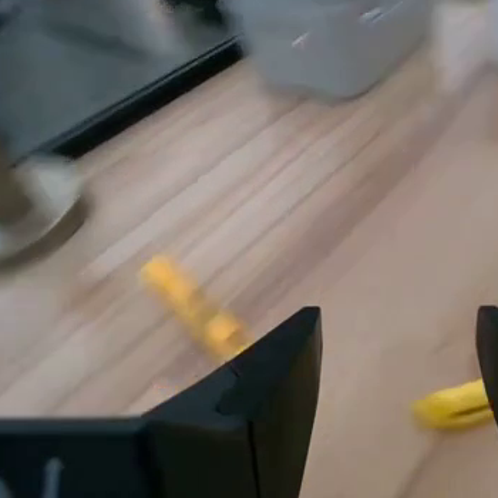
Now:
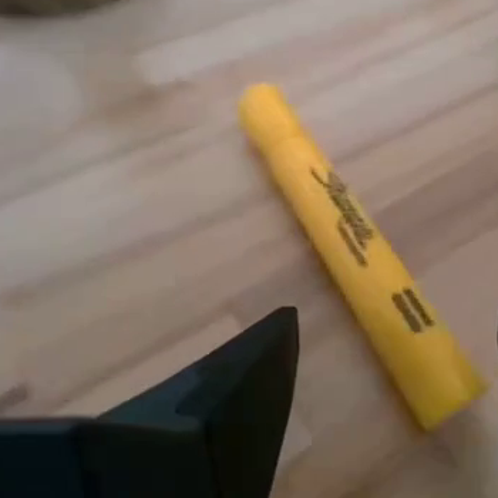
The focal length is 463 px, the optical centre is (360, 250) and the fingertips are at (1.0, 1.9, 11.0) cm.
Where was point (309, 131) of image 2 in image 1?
[186, 273]
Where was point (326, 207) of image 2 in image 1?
[199, 311]
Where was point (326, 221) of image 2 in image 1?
[200, 319]
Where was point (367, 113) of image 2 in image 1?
[221, 252]
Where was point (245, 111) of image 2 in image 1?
[148, 276]
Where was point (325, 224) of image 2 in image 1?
[198, 319]
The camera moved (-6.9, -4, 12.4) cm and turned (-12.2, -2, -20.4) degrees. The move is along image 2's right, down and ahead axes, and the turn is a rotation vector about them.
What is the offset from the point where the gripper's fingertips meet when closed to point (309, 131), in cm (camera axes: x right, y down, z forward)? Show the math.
Match in image 1: (186, 273)
Lens distortion: small
Without the rotation = (186, 273) rotated by (12.2, 2, 20.4) degrees = (220, 115)
Disparity in x = 220 - 309 = -89 px
Pixels from centre = 220 - 360 = -140 px
Depth = (focal length × move right - pixels from centre × move ahead) / disparity = (463 × (-6.9) - (-140) × 12.4) / (-89) = (-3194.7 - (-1736)) / (-89) = -1458.7 / (-89) = 16.4 cm
Right of the camera = (x - centre x) × depth / focal length = (309 - 360) × 16.4 / 463 = -1.8 cm
Down from the camera = (y - centre y) × depth / focal length = (131 - 250) × 16.4 / 463 = -4.2 cm
From the fingertips = (right, down, depth) - fingertips = (-1.8, -4.2, 16.4) - (1.0, 1.9, 11.0) = (-2.8, -6.1, 5.4) cm
Would closing now pinch that exact spot? no
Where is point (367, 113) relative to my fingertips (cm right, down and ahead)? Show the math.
Match in image 1: (221, 252)
Lens distortion: small
Without the rotation = (221, 252) rotated by (12.2, 2, 20.4) degrees = (260, 107)
Disparity in x = 260 - 367 = -107 px
Pixels from centre = 260 - 360 = -100 px
Depth = (focal length × move right - pixels from centre × move ahead) / disparity = (463 × (-6.9) - (-100) × 12.4) / (-107) = (-3194.7 - (-1240)) / (-107) = -1954.7 / (-107) = 18.3 cm
Right of the camera = (x - centre x) × depth / focal length = (367 - 360) × 18.3 / 463 = 0.3 cm
Down from the camera = (y - centre y) × depth / focal length = (113 - 250) × 18.3 / 463 = -5.4 cm
From the fingertips = (right, down, depth) - fingertips = (0.3, -5.4, 18.3) - (1.0, 1.9, 11.0) = (-0.7, -7.3, 7.3) cm
Would closing now pinch that exact spot? no
